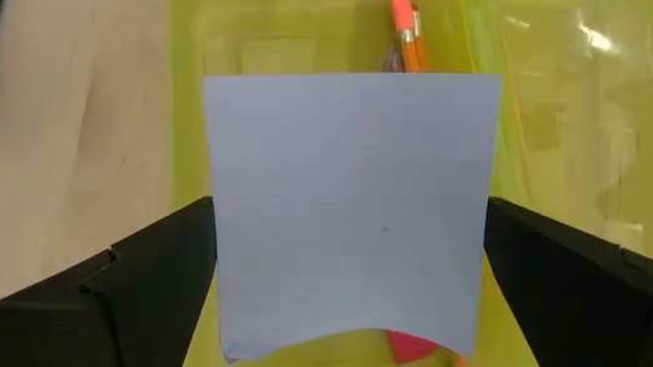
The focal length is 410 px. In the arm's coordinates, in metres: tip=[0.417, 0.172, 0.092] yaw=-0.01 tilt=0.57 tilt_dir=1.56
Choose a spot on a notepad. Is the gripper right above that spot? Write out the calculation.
Notepad: at (351, 209)
Where the gripper would land: (356, 212)
Gap right in the picture ≈ -0.002 m
Gap up in the picture ≈ 0.001 m
Picture right, in the arm's axes = (cos(yaw), sin(yaw)) = (cos(-0.01), sin(-0.01)) = (1.000, -0.010)
Picture up, in the arm's axes = (-sin(yaw), cos(yaw)) = (0.010, 1.000)
Move = gap right × picture right + gap up × picture up = -0.002 × (1.000, -0.010) + 0.001 × (0.010, 1.000) = (-0.002, 0.001) m
Target = tip + move = (0.417, 0.172) + (-0.002, 0.001) = (0.415, 0.173) m
Distance to move = √((-0.002)² + 0.001²) = 0.002 m
Lined up (within 0.02 m)? 0.002 < 0.02, so yes
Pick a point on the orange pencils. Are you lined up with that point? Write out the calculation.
Orange pencils: at (406, 33)
Where the gripper would land: (356, 212)
Gap right in the picture ≈ 0.036 m
Gap up in the picture ≈ 0.098 m
Picture right, in the arm's axes = (cos(yaw), sin(yaw)) = (cos(-0.01), sin(-0.01)) = (1.000, -0.010)
Picture up, in the arm's axes = (-sin(yaw), cos(yaw)) = (0.010, 1.000)
Move = gap right × picture right + gap up × picture up = 0.036 × (1.000, -0.010) + 0.098 × (0.010, 1.000) = (0.037, 0.098) m
Target = tip + move = (0.417, 0.172) + (0.037, 0.098) = (0.454, 0.270) m
Distance to move = √(0.037² + 0.098²) = 0.105 m
Lined up (within 0.02 m)? 0.105 ≥ 0.02, so no
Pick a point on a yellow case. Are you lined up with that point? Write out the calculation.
Yellow case: at (201, 27)
Where the gripper would land: (356, 212)
Gap right in the picture ≈ -0.076 m
Gap up in the picture ≈ 0.104 m
Picture right, in the arm's axes = (cos(yaw), sin(yaw)) = (cos(-0.01), sin(-0.01)) = (1.000, -0.010)
Picture up, in the arm's axes = (-sin(yaw), cos(yaw)) = (0.010, 1.000)
Move = gap right × picture right + gap up × picture up = -0.076 × (1.000, -0.010) + 0.104 × (0.010, 1.000) = (-0.075, 0.105) m
Target = tip + move = (0.417, 0.172) + (-0.075, 0.105) = (0.342, 0.277) m
Distance to move = √((-0.075)² + 0.105²) = 0.129 m
Lined up (within 0.02 m)? 0.129 ≥ 0.02, so no
